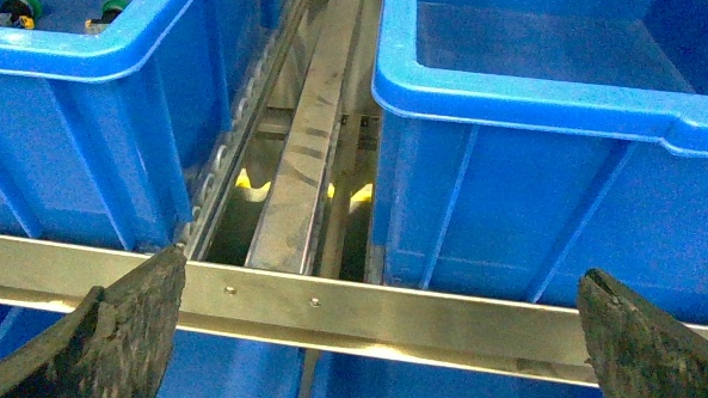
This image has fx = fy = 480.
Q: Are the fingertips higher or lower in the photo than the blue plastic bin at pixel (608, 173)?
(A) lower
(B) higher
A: (A)
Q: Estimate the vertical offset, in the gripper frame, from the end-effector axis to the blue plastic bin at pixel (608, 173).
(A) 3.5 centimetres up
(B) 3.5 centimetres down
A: (B)
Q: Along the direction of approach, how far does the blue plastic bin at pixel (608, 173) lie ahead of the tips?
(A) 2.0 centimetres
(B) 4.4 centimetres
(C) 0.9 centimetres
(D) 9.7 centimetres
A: (D)
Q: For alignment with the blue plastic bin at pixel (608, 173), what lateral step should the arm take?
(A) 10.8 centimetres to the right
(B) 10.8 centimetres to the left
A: (A)
